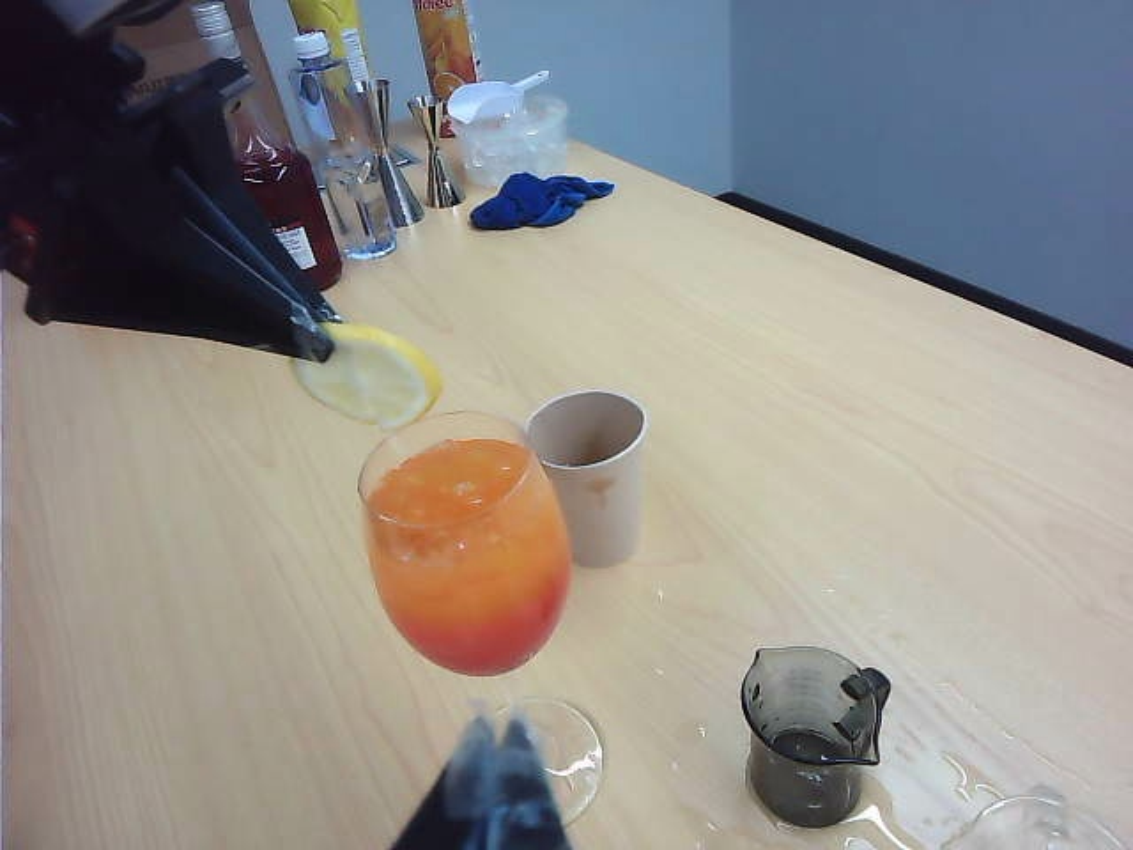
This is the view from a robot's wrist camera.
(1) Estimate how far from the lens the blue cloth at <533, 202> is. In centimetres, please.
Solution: 97 centimetres.
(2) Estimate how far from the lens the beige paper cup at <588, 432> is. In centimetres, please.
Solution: 52 centimetres.
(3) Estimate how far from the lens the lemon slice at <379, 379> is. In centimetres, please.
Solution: 28 centimetres.
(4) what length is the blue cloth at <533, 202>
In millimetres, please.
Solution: 155 millimetres.
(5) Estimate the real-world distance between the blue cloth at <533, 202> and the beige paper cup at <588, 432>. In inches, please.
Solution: 21 inches.
